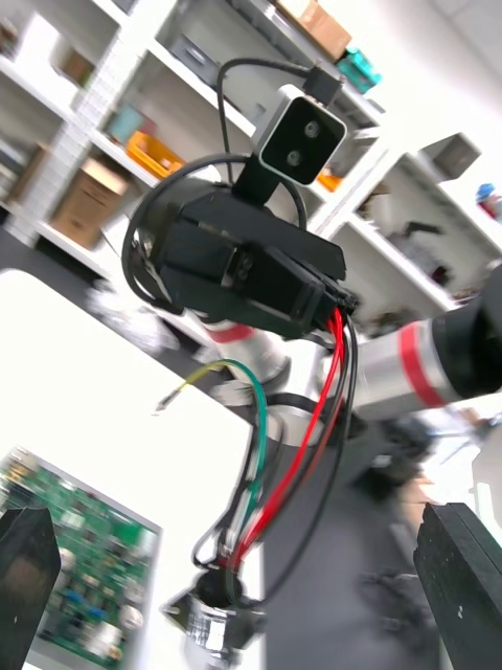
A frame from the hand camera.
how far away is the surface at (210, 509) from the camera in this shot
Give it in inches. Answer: Approximately 30.1 in.
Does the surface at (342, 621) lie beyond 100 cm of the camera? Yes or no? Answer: Yes
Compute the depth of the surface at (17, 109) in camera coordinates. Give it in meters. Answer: The depth is 2.445 m.
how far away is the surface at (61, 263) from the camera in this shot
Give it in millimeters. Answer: Depth: 2393 mm.
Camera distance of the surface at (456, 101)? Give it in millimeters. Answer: It's 2310 mm away.
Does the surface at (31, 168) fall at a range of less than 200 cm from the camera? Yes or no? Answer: No
